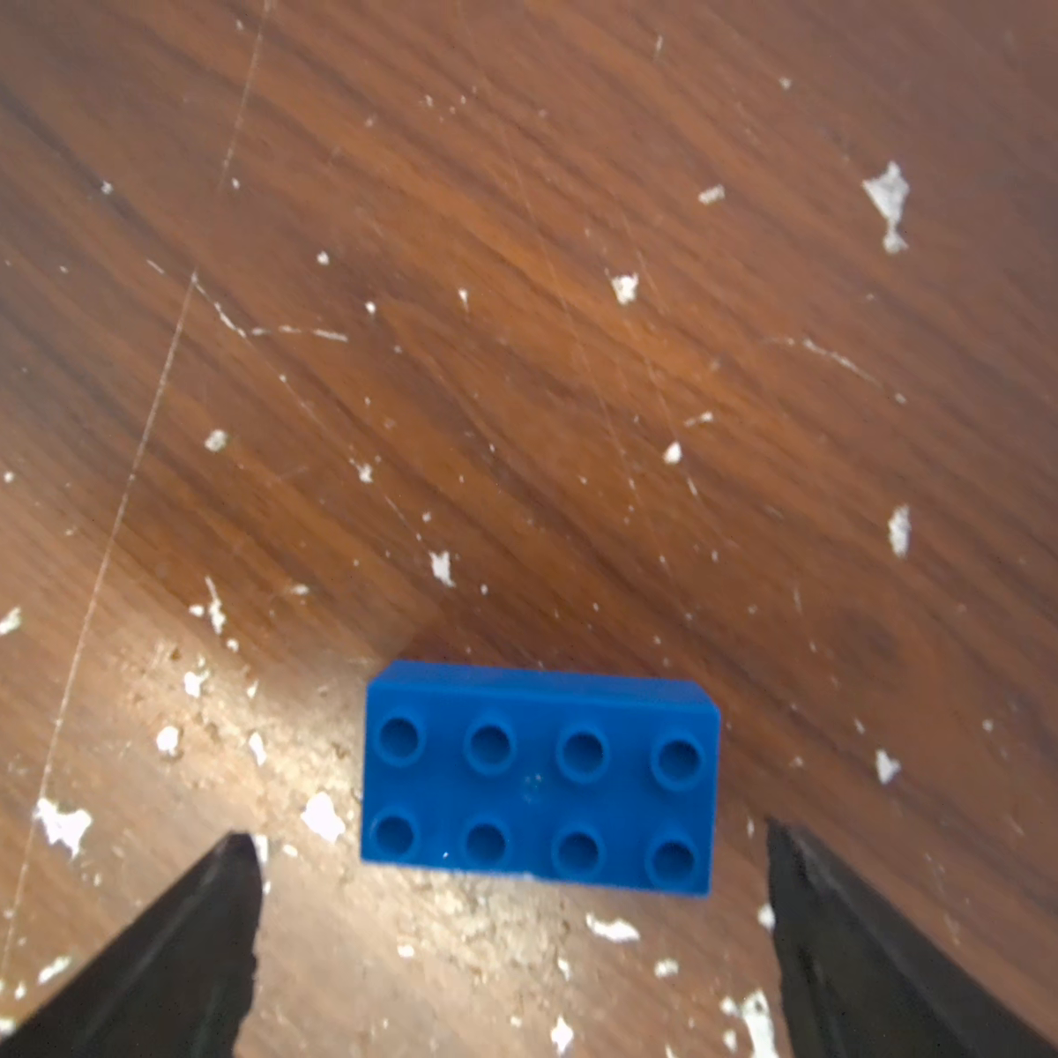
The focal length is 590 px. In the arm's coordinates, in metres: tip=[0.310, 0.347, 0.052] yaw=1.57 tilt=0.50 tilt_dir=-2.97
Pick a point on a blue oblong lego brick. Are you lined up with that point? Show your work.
Blue oblong lego brick: pixel (536, 777)
Spot straight below the gripper: (504, 851)
Error right in the picture ≈ 0.006 m
Error up in the picture ≈ 0.012 m
Picture right, in the arm's axes = (cos(yaw), sin(yaw)) = (cos(1.57), sin(1.57)) = (0.001, 1.000)
Picture up, in the arm's axes = (-sin(yaw), cos(yaw)) = (-1.000, 0.001)
Move = error right * picture right + error up * picture up = 0.006 * (0.001, 1.000) + 0.012 * (-1.000, 0.001) = (-0.012, 0.006) m
New position = tip + move = (0.310, 0.347) + (-0.012, 0.006) = (0.298, 0.353) m
Length of the move = sqrt((-0.012)^2 + 0.006^2) = 0.013 m
Lined up (within 0.02 m)? 0.013 < 0.02, so yes
